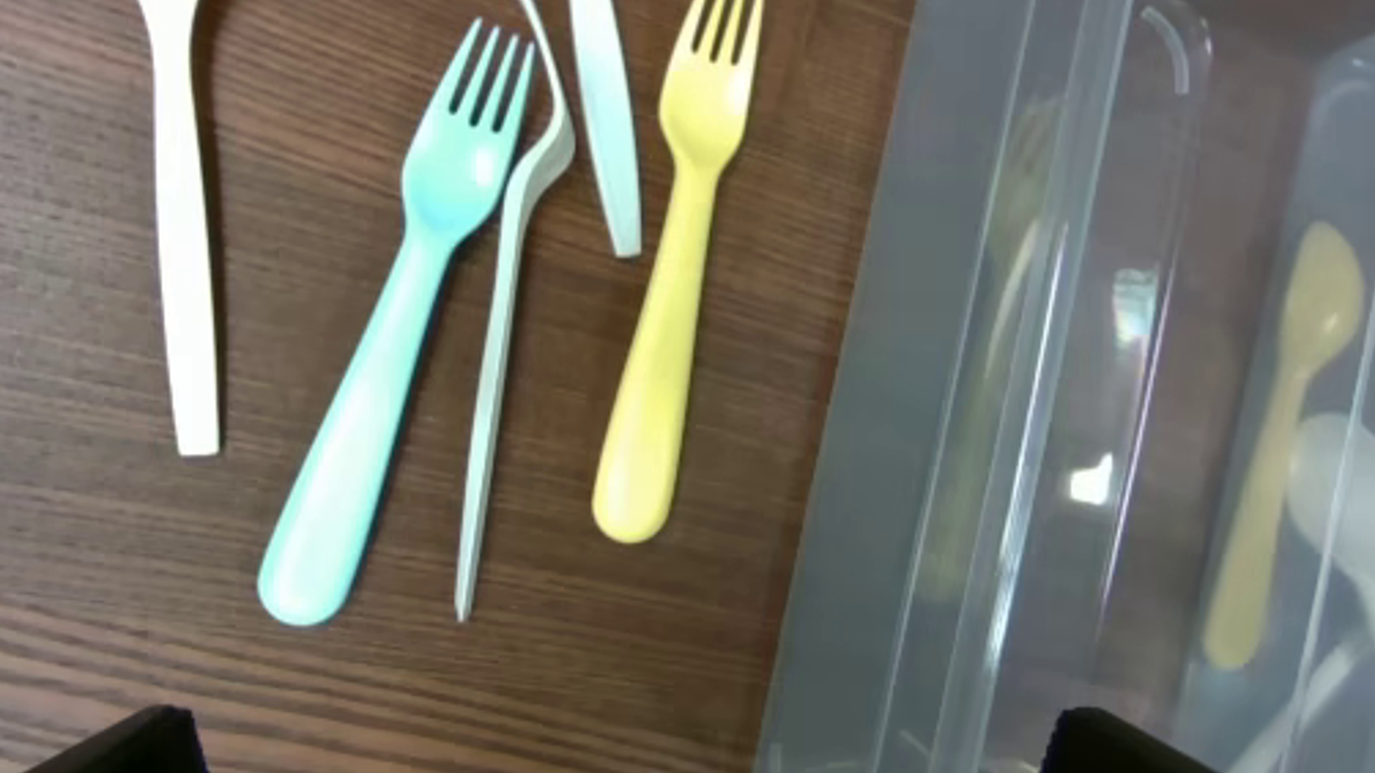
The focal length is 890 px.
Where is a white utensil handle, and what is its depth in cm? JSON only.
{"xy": [182, 223], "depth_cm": 21.5}
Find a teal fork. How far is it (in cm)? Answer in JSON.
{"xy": [461, 146], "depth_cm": 23.1}
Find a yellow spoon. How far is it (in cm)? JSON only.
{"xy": [1327, 286], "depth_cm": 30.8}
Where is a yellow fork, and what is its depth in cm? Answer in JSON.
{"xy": [705, 100], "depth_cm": 24.9}
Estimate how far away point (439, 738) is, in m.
0.237
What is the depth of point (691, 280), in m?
0.249
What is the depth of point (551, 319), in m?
0.243
